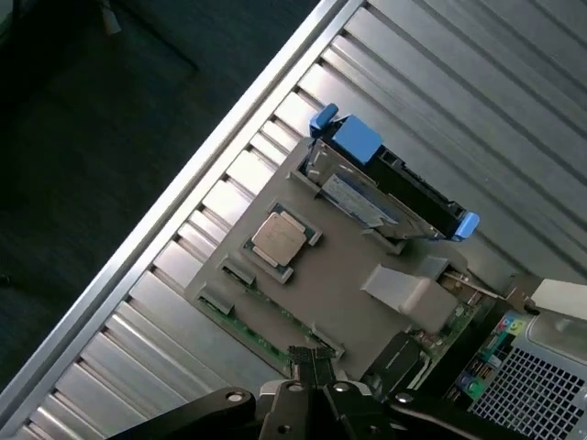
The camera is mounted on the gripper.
Find the depth of the parts tray @ (x=340, y=283). Answer in m. 0.366 metres
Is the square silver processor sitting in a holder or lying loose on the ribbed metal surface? Sitting in a holder
what is distance of the surface at (x=347, y=83) to the camera
Answer in m. 0.385 metres
Estimate the true distance between the parts tray @ (x=340, y=283) and the surface at (x=19, y=225). Answer in m. 1.286 metres
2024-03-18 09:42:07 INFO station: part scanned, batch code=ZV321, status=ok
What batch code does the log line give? The batch code is ZV321.
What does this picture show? A robot gripper is above a grey board holding computer parts, including a processor, green circuit boards and a drive with blue ends, on a ribbed metal surface beside a computer case.
Depth of the surface at (x=517, y=382) from the viewer in m? 0.294 metres
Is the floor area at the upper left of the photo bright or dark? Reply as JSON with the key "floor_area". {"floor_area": "dark"}
